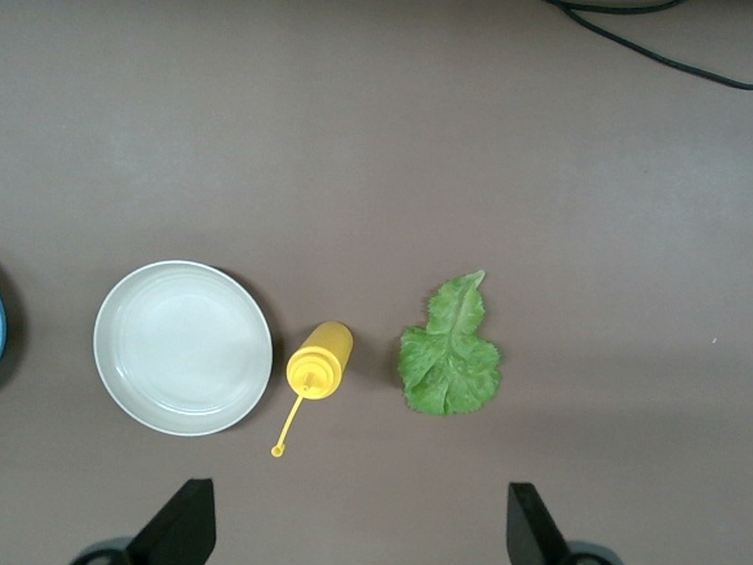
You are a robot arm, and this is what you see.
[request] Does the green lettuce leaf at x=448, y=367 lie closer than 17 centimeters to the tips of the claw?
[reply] no
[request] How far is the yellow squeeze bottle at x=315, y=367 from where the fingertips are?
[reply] 26.5 centimeters
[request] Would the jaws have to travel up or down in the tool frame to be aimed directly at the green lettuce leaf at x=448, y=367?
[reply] down
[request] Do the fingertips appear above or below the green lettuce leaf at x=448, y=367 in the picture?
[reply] below
